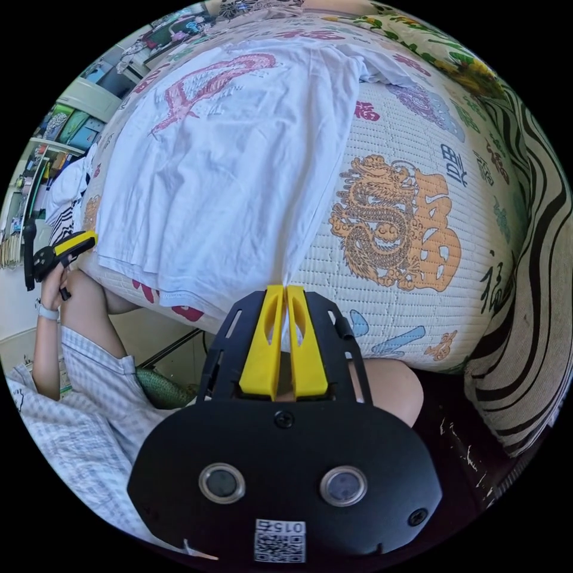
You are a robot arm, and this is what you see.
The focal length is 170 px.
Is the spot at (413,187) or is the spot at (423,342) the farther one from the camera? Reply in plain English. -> That's the spot at (423,342).
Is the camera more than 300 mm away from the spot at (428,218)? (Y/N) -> N.
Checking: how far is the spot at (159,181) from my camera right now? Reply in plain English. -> 183 mm from the camera.
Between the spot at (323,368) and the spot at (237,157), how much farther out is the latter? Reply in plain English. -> by 103 mm
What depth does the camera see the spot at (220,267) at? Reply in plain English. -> 201 mm.
